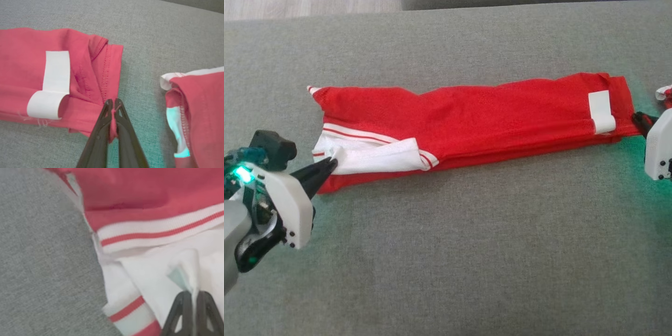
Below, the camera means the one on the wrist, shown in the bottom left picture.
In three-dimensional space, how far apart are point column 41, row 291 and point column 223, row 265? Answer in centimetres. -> 10.4 centimetres
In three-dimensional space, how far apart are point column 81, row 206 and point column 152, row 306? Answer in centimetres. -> 6.7 centimetres
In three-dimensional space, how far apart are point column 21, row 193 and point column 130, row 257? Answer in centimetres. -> 11.0 centimetres
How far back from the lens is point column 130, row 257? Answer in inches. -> 5.3 inches
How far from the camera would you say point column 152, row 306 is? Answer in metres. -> 0.118 metres
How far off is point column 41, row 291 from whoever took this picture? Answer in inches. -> 6.4 inches
